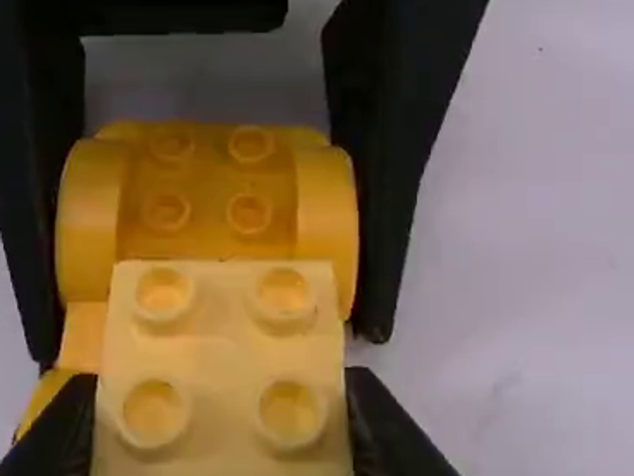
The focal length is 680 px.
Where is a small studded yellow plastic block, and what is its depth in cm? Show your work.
Pixel: (221, 464)
Opposite edges: (97, 413), (345, 413)
Span in the image = 345 − 97 = 248 px
Real span ≈ 3.1 cm
Depth = focal length × real span ÷ span in the image = 680 × 3.1 ÷ 248 = 8.5 cm
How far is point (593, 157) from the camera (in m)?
0.170
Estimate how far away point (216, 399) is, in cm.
8.5
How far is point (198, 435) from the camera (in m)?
0.083
